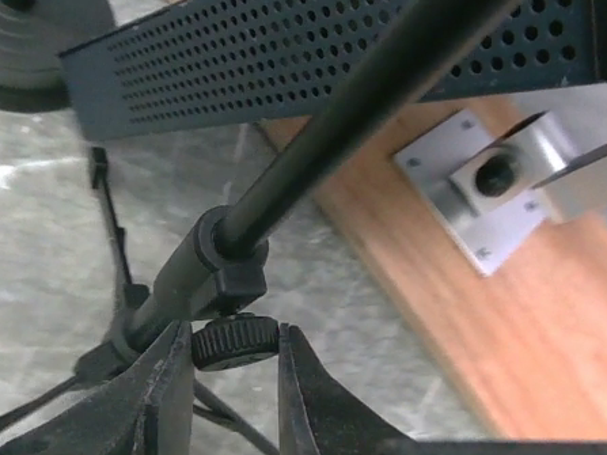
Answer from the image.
* **the point at (48, 103) depth estimate:** 30.0 centimeters
* **the point at (602, 389) depth from viewpoint:** 40.2 centimeters
* **distant one of the point at (178, 402), the point at (465, 209):** the point at (465, 209)
